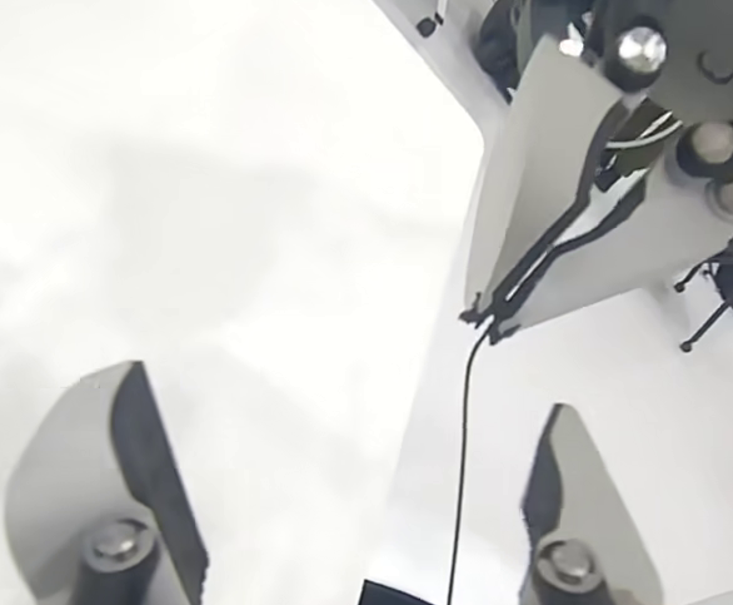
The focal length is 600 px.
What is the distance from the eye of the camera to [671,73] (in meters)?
0.135

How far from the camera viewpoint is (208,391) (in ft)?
0.991

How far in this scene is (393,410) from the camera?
39.1 centimetres

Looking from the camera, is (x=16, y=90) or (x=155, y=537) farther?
(x=16, y=90)

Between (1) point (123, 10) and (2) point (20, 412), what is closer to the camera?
(2) point (20, 412)

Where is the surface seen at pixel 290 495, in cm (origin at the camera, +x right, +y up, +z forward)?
(-4.0, -10.1, 30.6)

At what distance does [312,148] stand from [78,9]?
0.170m

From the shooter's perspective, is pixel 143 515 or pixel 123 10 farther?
pixel 123 10

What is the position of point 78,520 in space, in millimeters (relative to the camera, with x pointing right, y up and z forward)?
(-42, -31, 81)

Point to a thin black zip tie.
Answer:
(460, 500)

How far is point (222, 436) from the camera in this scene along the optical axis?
0.295m

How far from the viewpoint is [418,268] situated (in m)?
0.486

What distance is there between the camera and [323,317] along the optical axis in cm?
38.7

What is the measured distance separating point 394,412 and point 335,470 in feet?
0.232

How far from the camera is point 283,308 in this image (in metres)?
0.368

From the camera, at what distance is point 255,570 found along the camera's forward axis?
0.886 ft

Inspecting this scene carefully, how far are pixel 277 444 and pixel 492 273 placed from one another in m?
0.239

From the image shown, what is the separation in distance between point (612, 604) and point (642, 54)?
0.084 m
